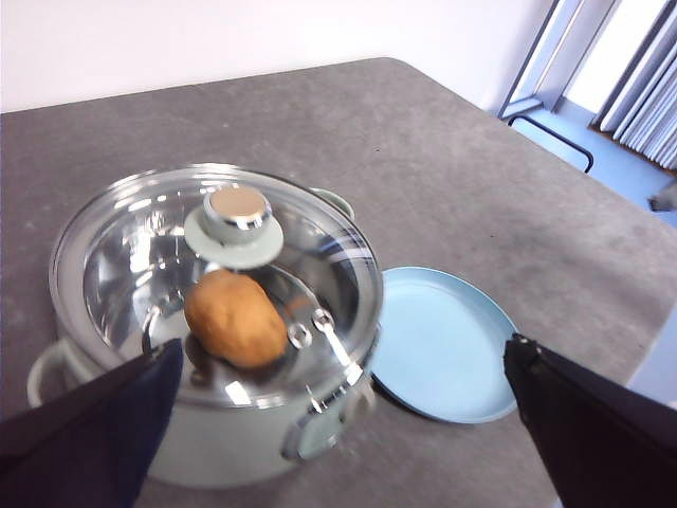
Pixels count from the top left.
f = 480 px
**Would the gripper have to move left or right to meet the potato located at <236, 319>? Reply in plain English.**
Easy: left.

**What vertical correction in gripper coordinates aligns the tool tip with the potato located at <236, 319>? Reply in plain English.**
You'd move 11.0 centimetres down.

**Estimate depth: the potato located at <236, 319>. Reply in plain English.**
It's 38.3 centimetres away.

